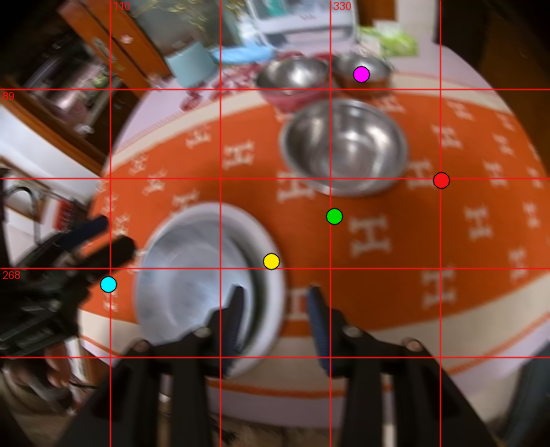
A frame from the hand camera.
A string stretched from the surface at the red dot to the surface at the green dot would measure 16.6 centimetres.
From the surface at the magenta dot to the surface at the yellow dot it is 34.6 centimetres.
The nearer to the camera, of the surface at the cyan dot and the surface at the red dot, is the surface at the red dot.
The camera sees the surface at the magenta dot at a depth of 26.1 centimetres.
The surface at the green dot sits 23.6 centimetres from the camera.
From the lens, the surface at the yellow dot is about 22.1 centimetres away.
